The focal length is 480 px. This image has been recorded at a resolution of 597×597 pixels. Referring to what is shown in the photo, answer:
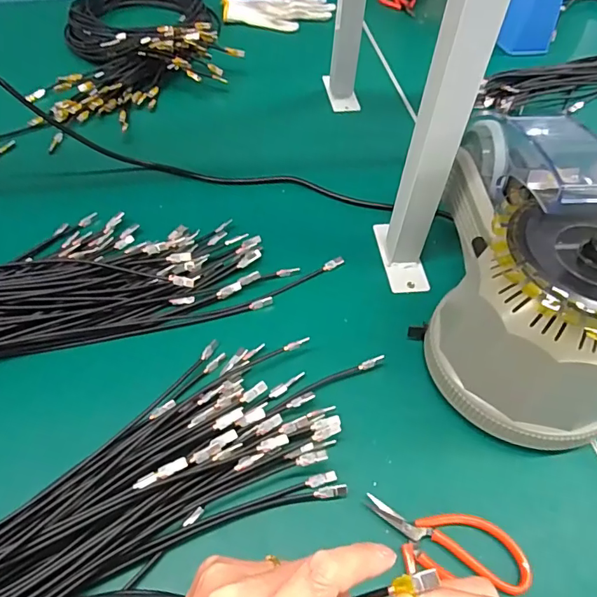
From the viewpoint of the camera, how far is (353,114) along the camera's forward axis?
0.71 m

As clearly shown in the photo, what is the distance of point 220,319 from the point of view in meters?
0.46

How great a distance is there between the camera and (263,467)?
355 mm

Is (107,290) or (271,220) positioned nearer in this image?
(107,290)

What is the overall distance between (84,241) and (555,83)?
28.39 inches

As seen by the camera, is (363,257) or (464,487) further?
(363,257)

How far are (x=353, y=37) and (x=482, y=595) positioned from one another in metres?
0.65

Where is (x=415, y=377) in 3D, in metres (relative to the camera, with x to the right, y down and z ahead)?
(0.102, 0.069, 0.416)

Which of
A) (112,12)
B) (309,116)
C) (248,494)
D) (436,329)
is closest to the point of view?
(248,494)

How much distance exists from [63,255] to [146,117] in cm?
28.6

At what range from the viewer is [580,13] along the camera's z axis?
0.95 metres

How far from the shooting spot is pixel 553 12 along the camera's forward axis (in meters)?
0.79

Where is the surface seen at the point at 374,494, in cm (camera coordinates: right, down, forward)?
(5.7, 14.7, 35.3)

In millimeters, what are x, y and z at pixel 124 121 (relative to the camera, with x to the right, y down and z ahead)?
(-242, -246, 665)

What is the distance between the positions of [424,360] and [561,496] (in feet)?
0.47

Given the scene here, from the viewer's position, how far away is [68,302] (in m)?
0.45

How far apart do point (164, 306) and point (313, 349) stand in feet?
0.50

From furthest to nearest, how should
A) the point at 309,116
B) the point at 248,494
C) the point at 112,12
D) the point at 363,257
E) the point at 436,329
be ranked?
the point at 112,12
the point at 309,116
the point at 363,257
the point at 436,329
the point at 248,494

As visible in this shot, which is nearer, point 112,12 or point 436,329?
point 436,329

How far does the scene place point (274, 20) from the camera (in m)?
0.87

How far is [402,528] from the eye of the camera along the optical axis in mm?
337

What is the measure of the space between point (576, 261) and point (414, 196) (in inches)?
5.93

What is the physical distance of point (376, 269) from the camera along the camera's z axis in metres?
0.50
